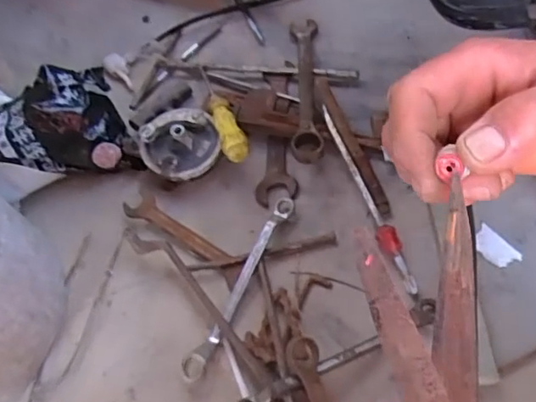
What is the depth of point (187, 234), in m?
0.656
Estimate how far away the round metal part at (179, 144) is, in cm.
71.1
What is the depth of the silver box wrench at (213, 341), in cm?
62.8
